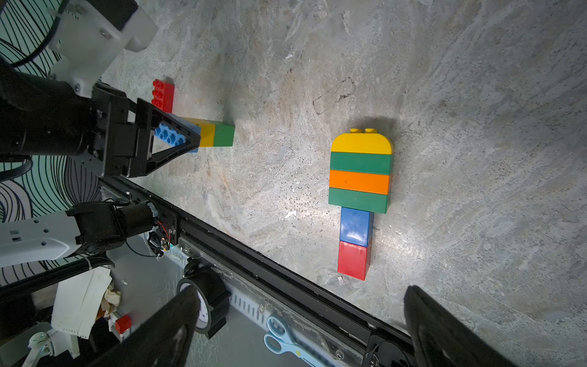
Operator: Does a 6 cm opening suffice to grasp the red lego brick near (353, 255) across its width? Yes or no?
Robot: yes
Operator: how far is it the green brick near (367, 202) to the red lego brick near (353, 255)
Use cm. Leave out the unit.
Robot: 6.2
